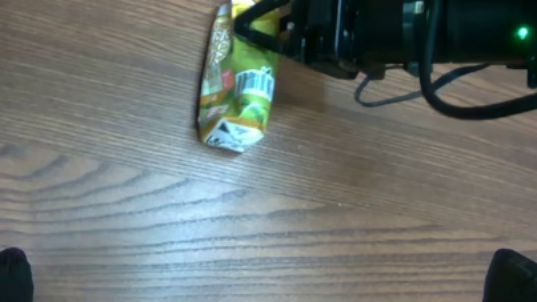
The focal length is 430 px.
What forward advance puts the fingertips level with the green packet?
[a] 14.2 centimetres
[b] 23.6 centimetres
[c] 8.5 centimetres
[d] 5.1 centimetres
[b] 23.6 centimetres
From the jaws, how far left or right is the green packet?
0.6 centimetres left
